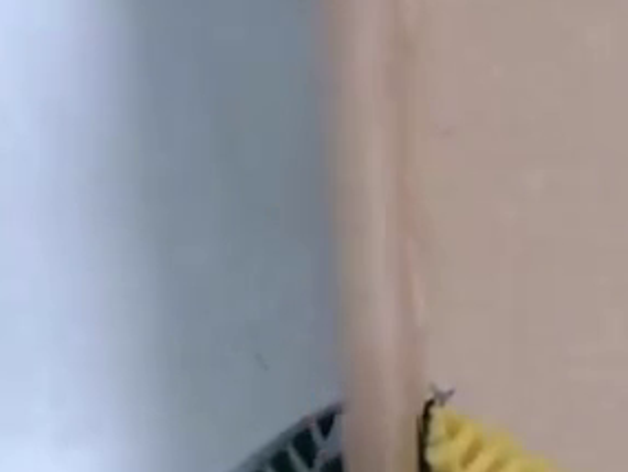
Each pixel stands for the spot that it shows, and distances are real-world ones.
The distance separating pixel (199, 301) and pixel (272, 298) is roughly 1.0 cm.
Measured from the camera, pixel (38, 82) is 14.5 cm away.
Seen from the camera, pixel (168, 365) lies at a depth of 14.7 cm.
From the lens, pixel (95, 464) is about 15.1 cm away.
